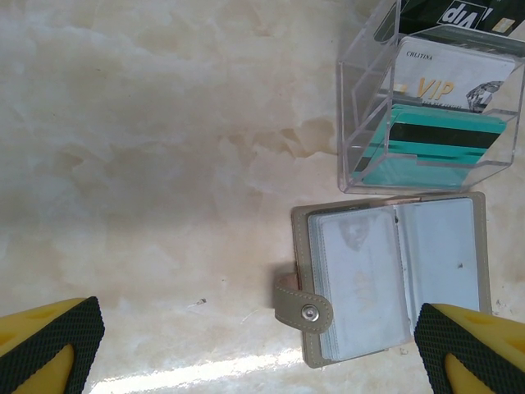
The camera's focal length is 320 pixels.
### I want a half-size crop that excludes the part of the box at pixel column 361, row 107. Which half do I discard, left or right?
right

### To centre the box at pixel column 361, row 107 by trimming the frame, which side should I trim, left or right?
left

